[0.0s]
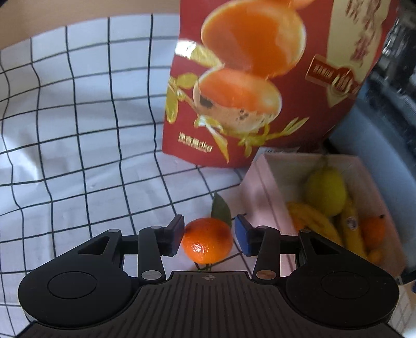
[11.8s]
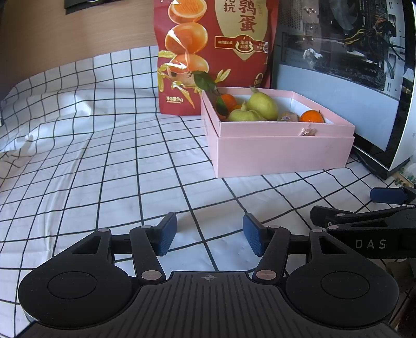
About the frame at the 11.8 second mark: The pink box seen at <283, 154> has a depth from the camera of 8.6 inches.
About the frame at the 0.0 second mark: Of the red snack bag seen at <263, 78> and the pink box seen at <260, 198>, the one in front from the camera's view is the red snack bag.
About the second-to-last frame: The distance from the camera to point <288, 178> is 9.4 inches.
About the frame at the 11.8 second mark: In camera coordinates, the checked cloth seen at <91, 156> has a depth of 10.6 inches.
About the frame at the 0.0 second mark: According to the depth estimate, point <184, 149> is 9.1 inches from the camera.
